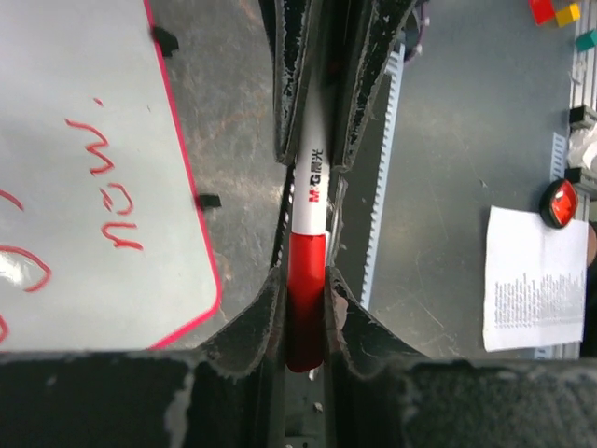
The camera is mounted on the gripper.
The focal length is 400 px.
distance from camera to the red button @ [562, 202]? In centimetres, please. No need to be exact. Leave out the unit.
66
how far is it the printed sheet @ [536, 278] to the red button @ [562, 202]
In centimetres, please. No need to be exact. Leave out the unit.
14
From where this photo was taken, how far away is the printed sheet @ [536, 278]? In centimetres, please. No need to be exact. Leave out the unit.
64
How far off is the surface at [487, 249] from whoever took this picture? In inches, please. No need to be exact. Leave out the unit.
23
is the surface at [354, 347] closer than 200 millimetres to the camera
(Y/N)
Y.
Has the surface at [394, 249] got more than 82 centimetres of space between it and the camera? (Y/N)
N.
